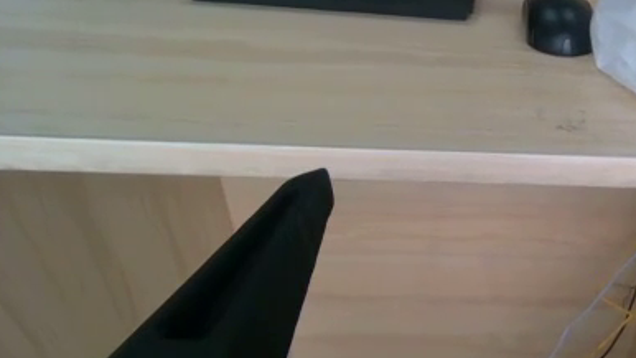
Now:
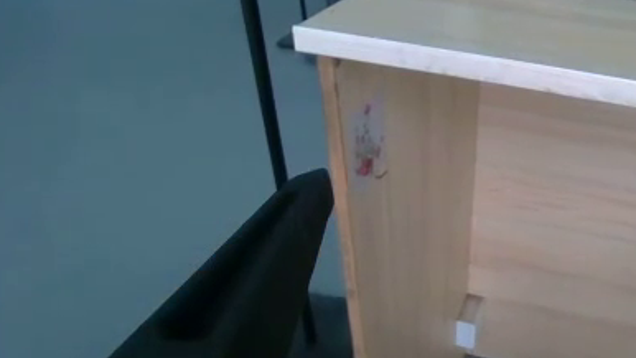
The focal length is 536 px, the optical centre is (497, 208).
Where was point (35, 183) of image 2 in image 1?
out of view
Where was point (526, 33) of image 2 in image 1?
[30, 79]
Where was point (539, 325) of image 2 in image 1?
[353, 351]
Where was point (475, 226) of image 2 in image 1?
hidden
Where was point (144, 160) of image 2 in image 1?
out of view
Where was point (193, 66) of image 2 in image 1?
out of view
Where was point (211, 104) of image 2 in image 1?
out of view
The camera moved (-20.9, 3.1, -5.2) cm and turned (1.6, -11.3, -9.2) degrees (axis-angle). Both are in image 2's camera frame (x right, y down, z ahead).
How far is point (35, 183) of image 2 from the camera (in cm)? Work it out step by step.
Match in image 1: out of view, so can't triangulate
Estimated depth ~ 168.3 cm
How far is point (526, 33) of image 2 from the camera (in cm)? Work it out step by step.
Match in image 1: (30, 79)
Lens distortion: small
Corrected for the turn = (30, 79) rotated by (-1.6, 11.3, 9.2) degrees = (213, 55)
Parallax in x = 213 - 526 = -313 px
Pixels from centre = 213 - 497 = -284 px
Depth = (focal length * move right - pixels from centre * move ahead) / parallax = (536 * (-20.9) - (-284) * (-5.2)) / (-313) = (-11202.4 - 1476.8) / (-313) = -12679.2 / (-313) = 40.5 cm
